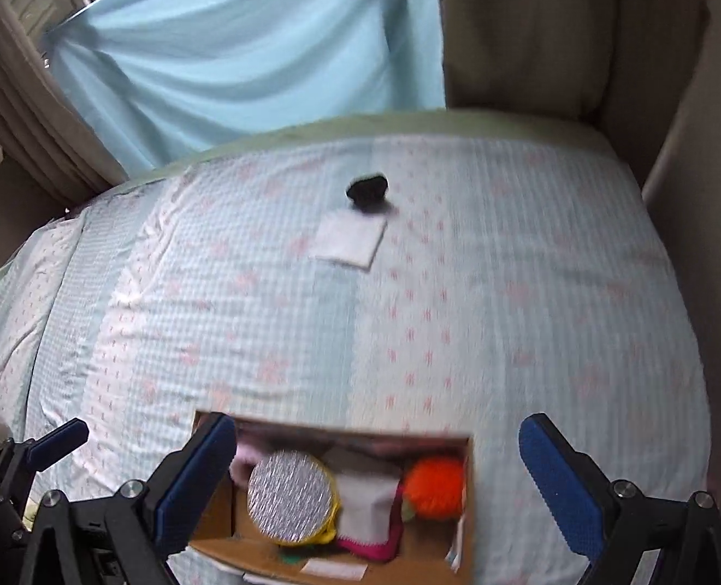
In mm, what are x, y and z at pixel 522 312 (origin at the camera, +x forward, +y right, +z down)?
(421, 221, 25)

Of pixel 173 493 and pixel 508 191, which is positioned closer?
pixel 173 493

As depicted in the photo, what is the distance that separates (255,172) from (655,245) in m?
0.808

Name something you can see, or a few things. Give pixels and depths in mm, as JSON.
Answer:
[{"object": "cardboard box", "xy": [243, 552], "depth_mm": 284}]

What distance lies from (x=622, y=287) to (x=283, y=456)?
0.529 metres

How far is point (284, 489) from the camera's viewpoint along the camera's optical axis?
1.024ft

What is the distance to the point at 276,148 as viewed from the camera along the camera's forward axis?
0.718m

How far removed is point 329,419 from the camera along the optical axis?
0.415 m

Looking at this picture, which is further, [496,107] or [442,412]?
[496,107]

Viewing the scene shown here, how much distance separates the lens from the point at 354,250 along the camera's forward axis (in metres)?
0.524

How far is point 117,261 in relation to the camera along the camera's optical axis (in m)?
0.694

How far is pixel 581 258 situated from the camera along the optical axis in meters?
0.435

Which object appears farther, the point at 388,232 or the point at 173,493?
the point at 388,232

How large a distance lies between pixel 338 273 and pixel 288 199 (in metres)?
0.212

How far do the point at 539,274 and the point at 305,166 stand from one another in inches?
19.29

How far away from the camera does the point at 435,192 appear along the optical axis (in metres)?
0.553

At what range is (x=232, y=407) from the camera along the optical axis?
0.448m

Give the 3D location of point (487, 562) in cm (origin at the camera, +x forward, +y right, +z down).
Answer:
(27.5, 14.7, 31.3)
